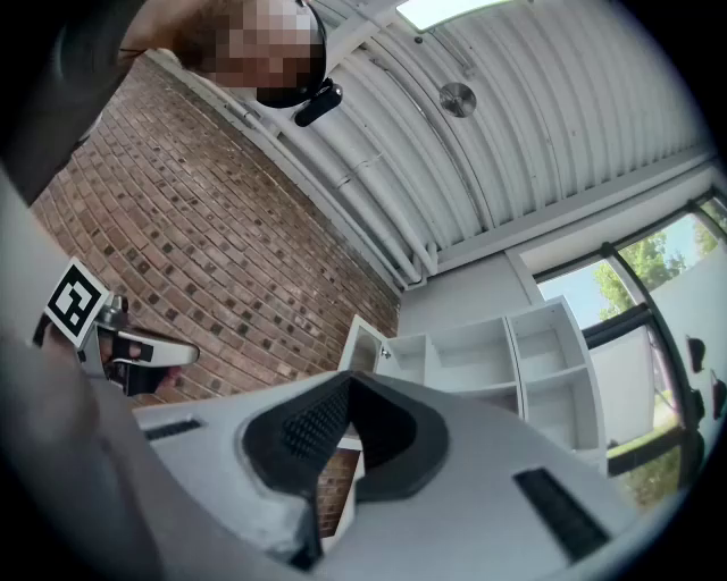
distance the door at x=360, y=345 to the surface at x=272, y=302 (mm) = 496
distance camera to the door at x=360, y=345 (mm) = 891
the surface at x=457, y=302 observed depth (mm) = 1252
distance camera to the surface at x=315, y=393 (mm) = 80
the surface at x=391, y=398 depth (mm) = 74
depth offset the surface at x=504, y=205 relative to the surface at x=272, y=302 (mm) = 353
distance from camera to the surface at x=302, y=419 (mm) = 62
